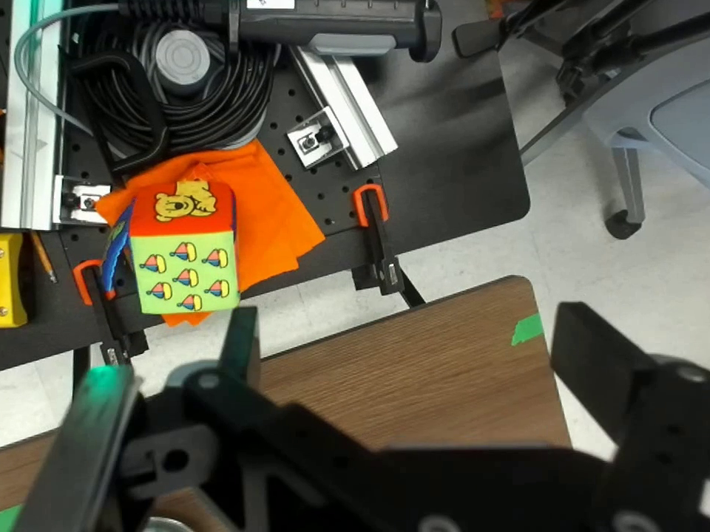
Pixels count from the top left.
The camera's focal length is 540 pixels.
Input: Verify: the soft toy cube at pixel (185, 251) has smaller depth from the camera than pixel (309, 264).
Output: Yes.
